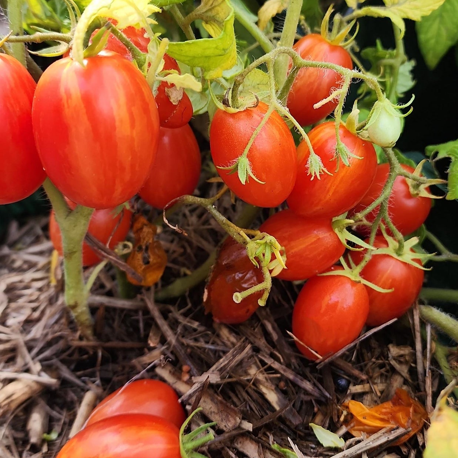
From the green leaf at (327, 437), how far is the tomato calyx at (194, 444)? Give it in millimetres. 51 millimeters
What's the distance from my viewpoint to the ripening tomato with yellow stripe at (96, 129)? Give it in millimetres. 185 millimeters
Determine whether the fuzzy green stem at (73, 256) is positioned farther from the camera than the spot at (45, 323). No
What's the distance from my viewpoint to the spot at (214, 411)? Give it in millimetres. 251 millimeters
